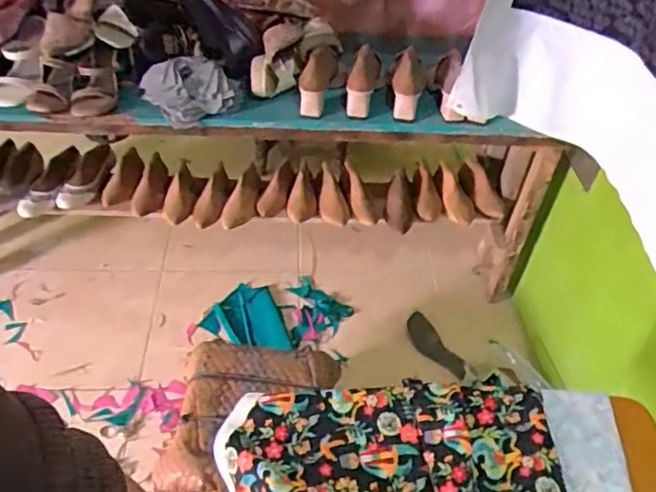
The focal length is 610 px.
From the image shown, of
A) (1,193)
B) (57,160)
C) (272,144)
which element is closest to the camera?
(1,193)

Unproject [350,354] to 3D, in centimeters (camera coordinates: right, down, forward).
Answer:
(6.0, 28.3, 159.3)

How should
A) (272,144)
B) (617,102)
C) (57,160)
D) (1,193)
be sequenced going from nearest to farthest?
(617,102) → (1,193) → (57,160) → (272,144)

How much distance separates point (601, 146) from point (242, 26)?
32.00 inches

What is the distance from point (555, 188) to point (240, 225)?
0.79 m

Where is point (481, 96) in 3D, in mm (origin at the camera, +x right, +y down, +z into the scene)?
(321, -313, 1279)

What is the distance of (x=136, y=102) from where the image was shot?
1226 mm

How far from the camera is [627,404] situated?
2.480ft

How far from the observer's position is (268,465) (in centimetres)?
62.2

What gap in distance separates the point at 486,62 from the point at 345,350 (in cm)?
78.7

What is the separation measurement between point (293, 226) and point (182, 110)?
19.10 inches

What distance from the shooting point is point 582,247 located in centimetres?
156.4

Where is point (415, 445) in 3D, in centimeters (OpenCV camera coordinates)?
(9.6, 22.0, 67.0)

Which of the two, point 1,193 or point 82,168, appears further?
point 82,168

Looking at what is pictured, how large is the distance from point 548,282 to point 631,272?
205 millimetres

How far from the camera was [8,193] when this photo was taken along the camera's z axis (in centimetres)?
149.4

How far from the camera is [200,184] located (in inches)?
66.83

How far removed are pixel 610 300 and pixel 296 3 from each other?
1.11m

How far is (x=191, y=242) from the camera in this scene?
68.80 inches

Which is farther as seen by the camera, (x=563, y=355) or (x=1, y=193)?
(x=563, y=355)

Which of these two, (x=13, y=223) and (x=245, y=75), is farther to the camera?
(x=13, y=223)

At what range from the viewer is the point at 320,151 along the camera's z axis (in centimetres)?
211.8

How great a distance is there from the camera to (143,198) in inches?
63.90
